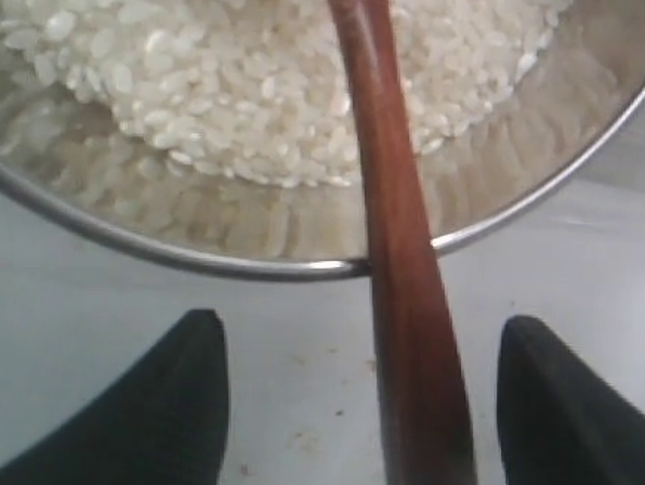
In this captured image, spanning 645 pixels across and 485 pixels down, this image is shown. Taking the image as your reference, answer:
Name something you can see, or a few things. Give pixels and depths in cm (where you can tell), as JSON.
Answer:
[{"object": "rice", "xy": [192, 27]}, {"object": "spoon", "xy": [390, 251], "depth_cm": 10.4}]

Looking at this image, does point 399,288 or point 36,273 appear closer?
point 399,288

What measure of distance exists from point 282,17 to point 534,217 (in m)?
0.124

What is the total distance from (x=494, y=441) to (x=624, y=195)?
9.3 centimetres

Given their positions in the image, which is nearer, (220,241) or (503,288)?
(220,241)

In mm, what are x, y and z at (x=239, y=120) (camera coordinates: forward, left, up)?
(125, 14, 21)

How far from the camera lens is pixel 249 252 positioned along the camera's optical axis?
0.113 meters

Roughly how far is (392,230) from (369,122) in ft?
0.055

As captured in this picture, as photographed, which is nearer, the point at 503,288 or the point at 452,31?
the point at 452,31

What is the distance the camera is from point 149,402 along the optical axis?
9.1 cm

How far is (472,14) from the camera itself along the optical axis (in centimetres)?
13.4

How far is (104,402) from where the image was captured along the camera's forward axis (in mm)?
92

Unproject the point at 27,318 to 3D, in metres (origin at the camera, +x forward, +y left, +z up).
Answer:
(0.175, 0.067, -0.017)

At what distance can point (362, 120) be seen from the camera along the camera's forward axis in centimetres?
10.8

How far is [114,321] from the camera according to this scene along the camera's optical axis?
0.183m

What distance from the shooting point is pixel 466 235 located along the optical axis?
0.120 meters

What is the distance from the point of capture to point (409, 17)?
13.1 cm

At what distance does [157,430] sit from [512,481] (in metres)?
0.056
